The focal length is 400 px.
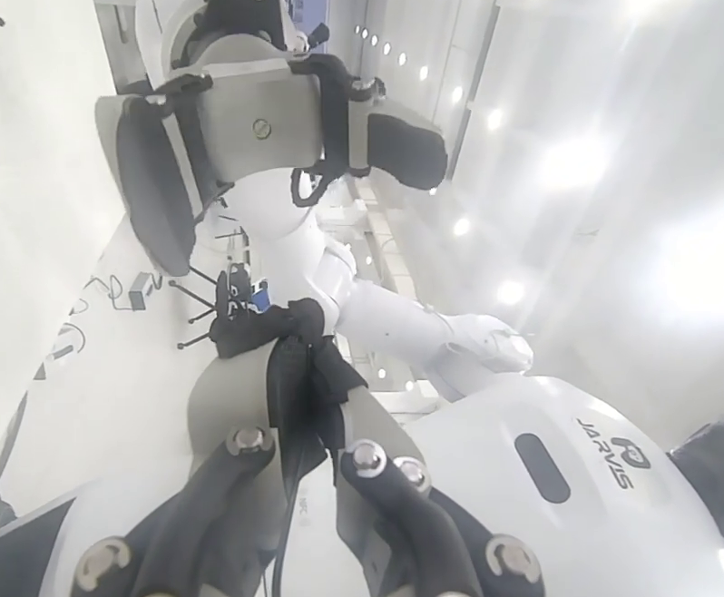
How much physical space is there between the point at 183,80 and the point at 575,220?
490.1 centimetres

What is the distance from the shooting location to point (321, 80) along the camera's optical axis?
0.184 metres

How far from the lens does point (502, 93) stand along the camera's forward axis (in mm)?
5328

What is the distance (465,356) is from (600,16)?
16.397 feet

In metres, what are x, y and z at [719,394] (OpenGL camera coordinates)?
(2.784, -0.811, -3.469)

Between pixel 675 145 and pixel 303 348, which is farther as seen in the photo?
pixel 675 145

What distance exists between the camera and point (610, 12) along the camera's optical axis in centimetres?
428.7

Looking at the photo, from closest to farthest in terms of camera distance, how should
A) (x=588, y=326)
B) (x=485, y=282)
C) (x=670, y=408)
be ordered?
(x=670, y=408)
(x=588, y=326)
(x=485, y=282)

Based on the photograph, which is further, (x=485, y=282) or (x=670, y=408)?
(x=485, y=282)

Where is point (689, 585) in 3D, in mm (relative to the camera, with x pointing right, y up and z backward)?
(250, -224, -313)

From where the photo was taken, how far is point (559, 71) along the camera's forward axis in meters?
4.692

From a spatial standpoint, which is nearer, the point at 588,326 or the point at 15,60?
the point at 15,60

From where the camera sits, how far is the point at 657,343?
384.7 cm

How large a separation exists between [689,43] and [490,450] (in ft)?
15.080

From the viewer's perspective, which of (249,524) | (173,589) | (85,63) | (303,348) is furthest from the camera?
(85,63)

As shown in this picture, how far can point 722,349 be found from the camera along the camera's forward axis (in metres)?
3.471

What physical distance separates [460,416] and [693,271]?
4.090 meters

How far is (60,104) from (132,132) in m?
0.453

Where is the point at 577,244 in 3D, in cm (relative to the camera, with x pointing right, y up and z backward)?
(212.8, 47.4, -449.4)

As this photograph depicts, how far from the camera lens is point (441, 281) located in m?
5.906

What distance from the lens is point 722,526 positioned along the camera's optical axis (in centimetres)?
42.7

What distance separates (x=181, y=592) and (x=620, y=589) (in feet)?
1.246

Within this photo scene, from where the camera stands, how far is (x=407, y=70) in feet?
21.610
